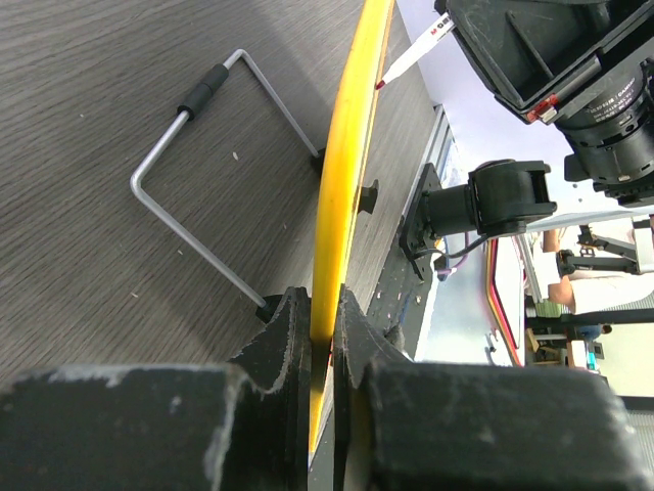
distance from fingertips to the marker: 0.19 m
